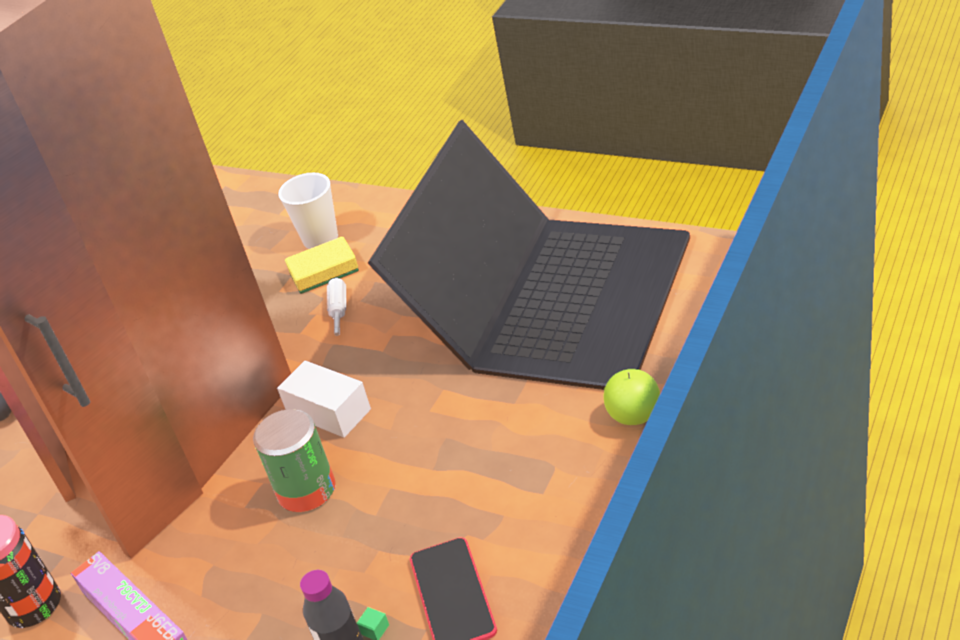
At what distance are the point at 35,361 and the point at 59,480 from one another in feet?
1.03

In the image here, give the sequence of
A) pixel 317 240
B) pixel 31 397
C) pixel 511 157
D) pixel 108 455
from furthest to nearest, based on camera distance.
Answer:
pixel 511 157, pixel 317 240, pixel 31 397, pixel 108 455

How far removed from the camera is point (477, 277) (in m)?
1.71

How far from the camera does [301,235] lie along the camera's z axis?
1920 millimetres

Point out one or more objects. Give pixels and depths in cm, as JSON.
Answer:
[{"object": "phone", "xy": [452, 592], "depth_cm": 138.4}, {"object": "laptop", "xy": [524, 275], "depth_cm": 177.5}]

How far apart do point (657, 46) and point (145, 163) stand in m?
1.82

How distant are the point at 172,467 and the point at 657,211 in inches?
69.32

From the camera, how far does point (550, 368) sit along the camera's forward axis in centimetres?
162.2

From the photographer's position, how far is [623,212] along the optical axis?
3.05 meters

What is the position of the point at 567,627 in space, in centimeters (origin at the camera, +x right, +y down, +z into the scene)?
(5.8, 20.3, 82.9)

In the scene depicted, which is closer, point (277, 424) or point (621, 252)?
point (277, 424)

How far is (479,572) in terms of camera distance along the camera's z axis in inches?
55.46

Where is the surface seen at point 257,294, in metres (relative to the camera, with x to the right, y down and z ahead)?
(-0.284, -0.033, 1.602)

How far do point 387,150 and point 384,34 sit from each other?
0.68 metres

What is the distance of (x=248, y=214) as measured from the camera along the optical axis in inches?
80.29

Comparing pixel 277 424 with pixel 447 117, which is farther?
pixel 447 117

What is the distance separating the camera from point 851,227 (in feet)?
5.00

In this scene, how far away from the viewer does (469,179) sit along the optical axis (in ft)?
5.79
